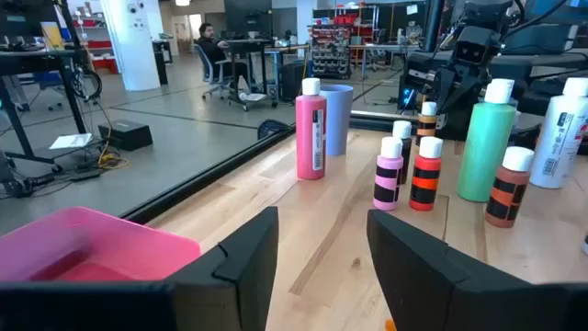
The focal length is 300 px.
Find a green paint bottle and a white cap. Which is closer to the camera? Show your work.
Green paint bottle: at (492, 115), depth ≈ 38.0 cm
White cap: at (517, 162), depth ≈ 33.7 cm
Depths: 33.7 < 38.0
Closer: white cap
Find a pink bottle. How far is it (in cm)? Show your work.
Position in the image: (310, 102)
Edges: (310, 78), (310, 178)
Size in pixels = 178 - 78 = 100 px
Actual size ≈ 15.2 cm
Depth = focal length * actual size / size in pixels = 300 * 15.2 / 100 = 45.6 cm
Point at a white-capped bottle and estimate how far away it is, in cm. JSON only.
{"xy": [566, 123], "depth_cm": 41.8}
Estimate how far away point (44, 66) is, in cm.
223.7
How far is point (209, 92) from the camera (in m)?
4.06
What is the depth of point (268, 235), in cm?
8.5
